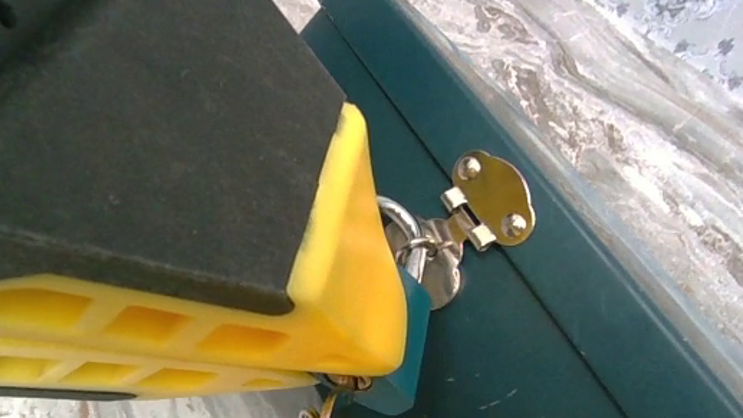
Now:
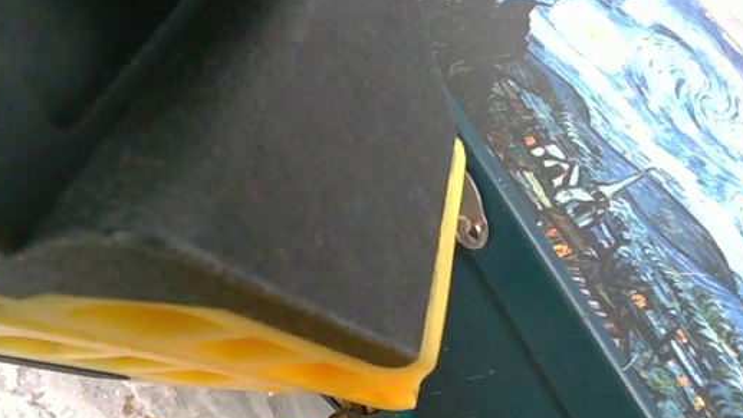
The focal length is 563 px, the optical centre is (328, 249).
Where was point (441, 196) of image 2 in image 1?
moved
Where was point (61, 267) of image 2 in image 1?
on the gripper
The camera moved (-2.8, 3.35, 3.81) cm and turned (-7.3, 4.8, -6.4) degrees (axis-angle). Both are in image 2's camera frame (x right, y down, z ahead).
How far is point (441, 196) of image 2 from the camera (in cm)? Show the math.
Match in image 1: it moved, so can't triangulate
Depth ≈ 6.5 cm
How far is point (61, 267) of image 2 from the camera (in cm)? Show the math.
Match in image 1: it moves with the camera, so can't triangulate
Depth ≈ 3.1 cm
